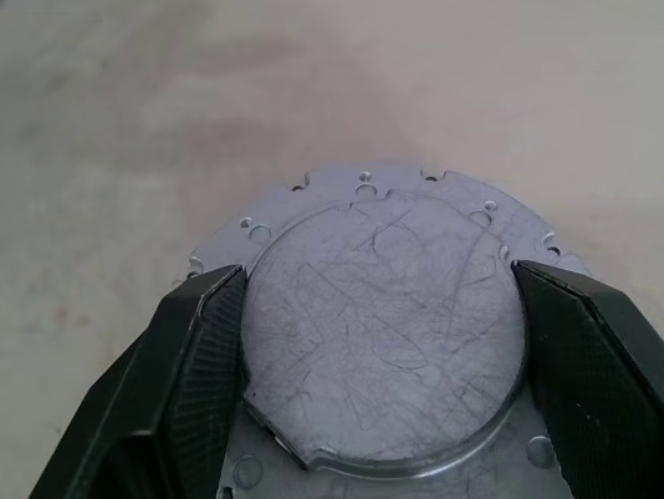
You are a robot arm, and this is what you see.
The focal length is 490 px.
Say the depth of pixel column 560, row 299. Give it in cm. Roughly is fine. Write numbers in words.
Eight centimetres
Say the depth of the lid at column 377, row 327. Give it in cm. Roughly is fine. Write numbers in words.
Nine centimetres
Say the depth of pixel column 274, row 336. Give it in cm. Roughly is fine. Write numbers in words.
Nine centimetres
